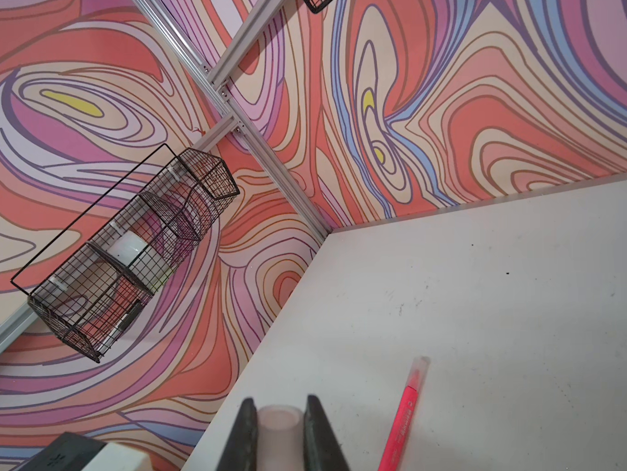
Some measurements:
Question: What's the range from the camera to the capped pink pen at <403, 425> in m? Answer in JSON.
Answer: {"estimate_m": 0.361}

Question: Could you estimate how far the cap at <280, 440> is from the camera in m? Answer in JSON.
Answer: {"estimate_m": 0.073}

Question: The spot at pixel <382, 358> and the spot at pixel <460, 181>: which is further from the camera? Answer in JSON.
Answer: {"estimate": "spot at pixel <460, 181>"}

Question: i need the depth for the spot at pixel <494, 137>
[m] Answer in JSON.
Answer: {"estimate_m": 0.513}

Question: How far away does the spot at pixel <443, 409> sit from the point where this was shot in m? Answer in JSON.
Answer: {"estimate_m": 0.356}

